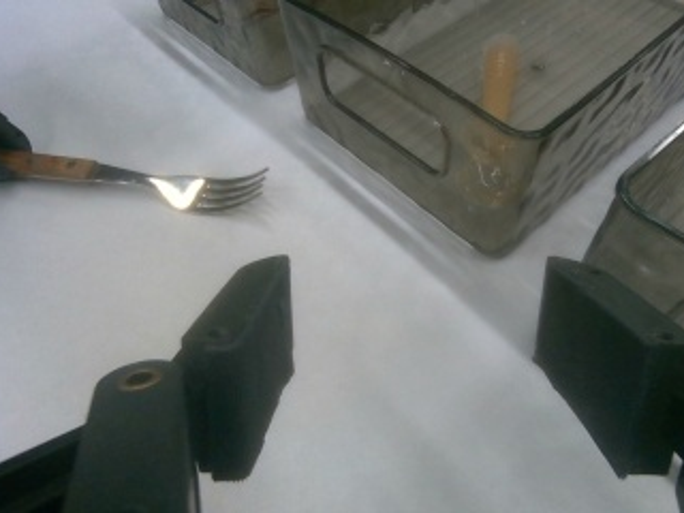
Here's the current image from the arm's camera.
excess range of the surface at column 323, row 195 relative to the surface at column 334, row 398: 6.0 centimetres
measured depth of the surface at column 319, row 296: 21.4 centimetres
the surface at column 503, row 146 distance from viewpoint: 15.8 centimetres
